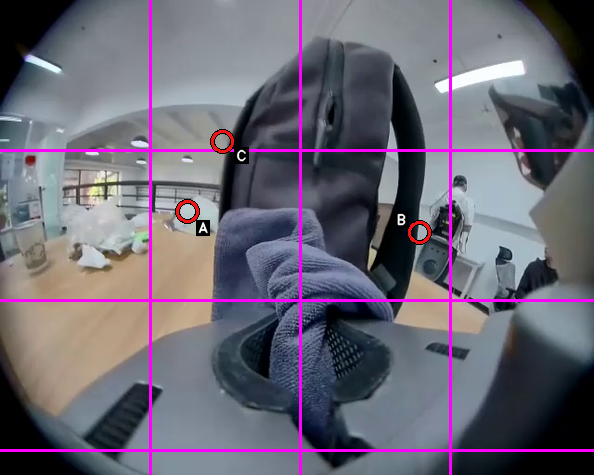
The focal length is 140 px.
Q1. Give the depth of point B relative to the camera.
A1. 254 cm.

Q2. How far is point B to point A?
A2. 375 cm.

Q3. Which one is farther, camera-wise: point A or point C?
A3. Point C.

